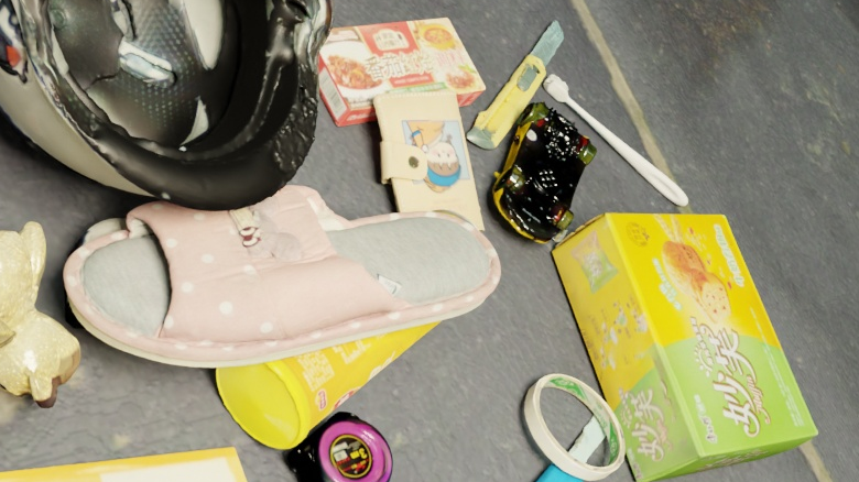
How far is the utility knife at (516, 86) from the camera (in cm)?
91.2
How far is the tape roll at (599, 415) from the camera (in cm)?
75.3
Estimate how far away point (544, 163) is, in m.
0.83
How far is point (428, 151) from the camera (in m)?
0.77
